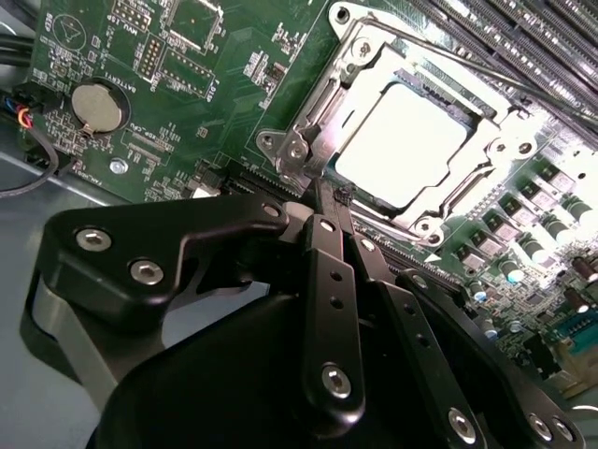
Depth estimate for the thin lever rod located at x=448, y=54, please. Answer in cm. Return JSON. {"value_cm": 13.5}
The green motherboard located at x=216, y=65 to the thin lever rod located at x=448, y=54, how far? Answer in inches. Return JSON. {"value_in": 3.4}
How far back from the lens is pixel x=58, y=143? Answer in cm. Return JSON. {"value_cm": 16.4}
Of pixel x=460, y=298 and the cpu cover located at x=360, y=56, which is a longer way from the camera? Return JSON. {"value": "pixel x=460, y=298"}
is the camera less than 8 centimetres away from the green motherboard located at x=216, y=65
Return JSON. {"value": false}
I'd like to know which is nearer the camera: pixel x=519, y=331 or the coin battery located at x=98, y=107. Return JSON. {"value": "coin battery located at x=98, y=107"}
